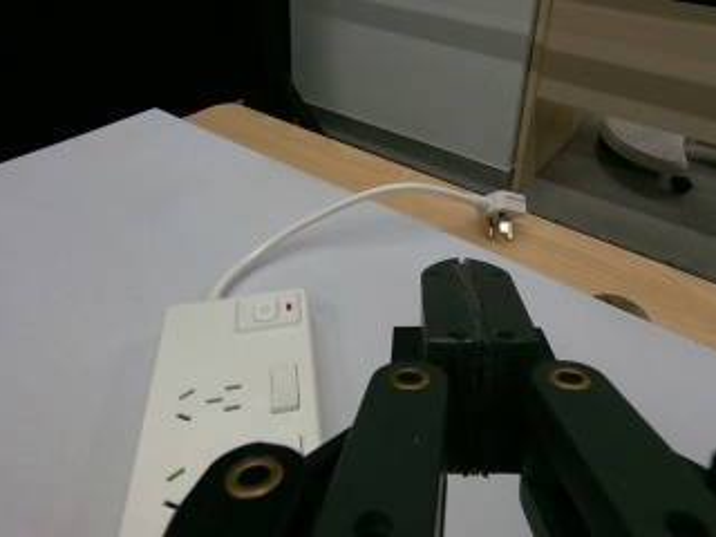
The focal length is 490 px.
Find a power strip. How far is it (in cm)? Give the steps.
Location: (233, 397)
Endpoints: (147, 420), (316, 403)
Size in pixels = √((316 - 147)² + (420 - 403)²) = 170 px
Actual size ≈ 8.3 cm
Distance = focal length · actual size / size in pixels = 490 · 8.3 / 170 = 23.9 cm
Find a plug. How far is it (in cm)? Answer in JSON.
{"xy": [502, 206], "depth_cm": 40.5}
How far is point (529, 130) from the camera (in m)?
1.457
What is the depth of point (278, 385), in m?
0.254
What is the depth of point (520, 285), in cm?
35.4
